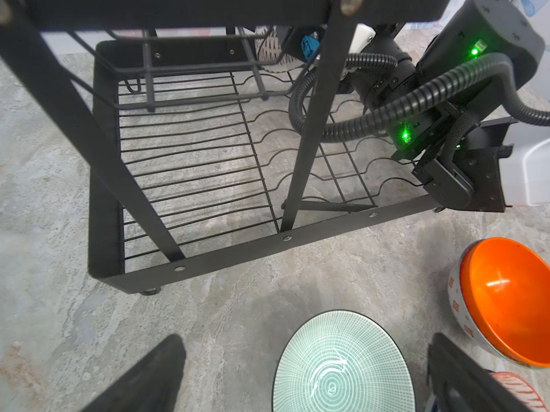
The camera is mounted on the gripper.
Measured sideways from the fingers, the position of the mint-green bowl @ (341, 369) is 3 cm to the right.
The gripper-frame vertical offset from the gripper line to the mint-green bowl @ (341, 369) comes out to 15 cm down.
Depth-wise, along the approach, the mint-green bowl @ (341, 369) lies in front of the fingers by 8 cm.
